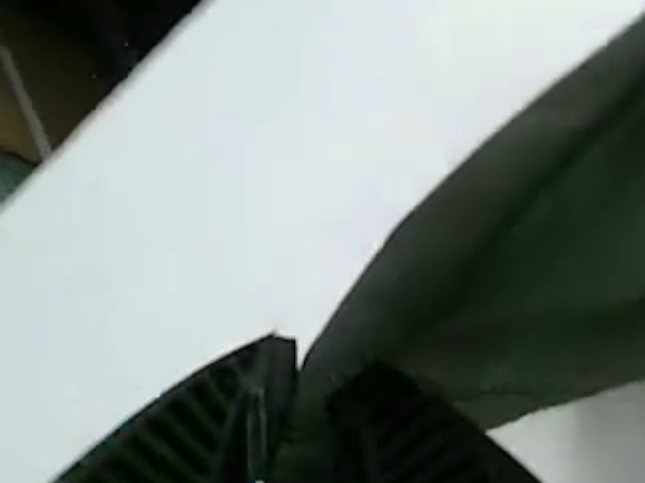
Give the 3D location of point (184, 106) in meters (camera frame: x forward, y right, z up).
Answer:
(0.508, -0.077, 0.076)

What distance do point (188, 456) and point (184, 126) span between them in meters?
0.413

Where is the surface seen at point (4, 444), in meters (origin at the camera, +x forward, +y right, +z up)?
(0.500, -0.173, -0.111)

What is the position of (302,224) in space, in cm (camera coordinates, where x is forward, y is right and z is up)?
(44.0, -1.0, 0.8)

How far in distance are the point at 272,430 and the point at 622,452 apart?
24.7 centimetres

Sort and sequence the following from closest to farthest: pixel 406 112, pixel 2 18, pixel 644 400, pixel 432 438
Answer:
pixel 432 438 < pixel 644 400 < pixel 406 112 < pixel 2 18

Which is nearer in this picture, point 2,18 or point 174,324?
point 174,324

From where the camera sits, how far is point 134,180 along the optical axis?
0.511 meters

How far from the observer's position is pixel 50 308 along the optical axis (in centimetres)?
51.5

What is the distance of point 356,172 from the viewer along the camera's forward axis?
43.2 cm

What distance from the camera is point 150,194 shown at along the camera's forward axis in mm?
501

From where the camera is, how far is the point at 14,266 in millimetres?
542

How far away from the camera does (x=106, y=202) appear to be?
517 mm

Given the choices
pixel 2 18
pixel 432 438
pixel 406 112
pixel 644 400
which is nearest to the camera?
pixel 432 438

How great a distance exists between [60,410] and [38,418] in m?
0.017

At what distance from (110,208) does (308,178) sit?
0.132m

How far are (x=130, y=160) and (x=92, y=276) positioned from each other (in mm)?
69

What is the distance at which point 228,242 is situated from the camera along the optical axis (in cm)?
46.1

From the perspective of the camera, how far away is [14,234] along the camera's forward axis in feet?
1.807

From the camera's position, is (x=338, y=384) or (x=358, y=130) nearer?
(x=338, y=384)

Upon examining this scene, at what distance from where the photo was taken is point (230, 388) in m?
0.119

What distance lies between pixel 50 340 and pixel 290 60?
0.203m
